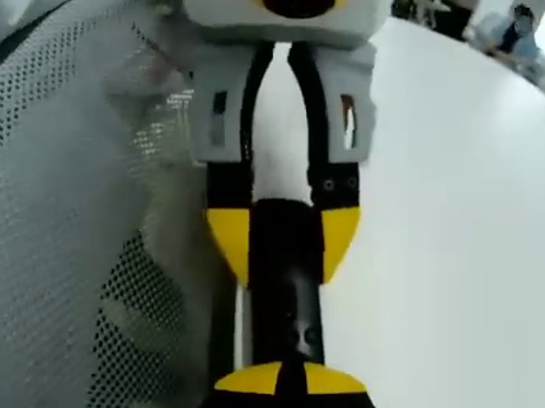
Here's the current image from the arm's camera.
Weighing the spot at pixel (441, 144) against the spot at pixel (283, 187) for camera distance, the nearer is the spot at pixel (283, 187).
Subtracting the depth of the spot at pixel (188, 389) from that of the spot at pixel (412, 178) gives 0.087 meters.
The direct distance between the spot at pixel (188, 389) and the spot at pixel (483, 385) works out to 0.199 meters.
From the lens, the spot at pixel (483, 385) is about 0.111 meters away.
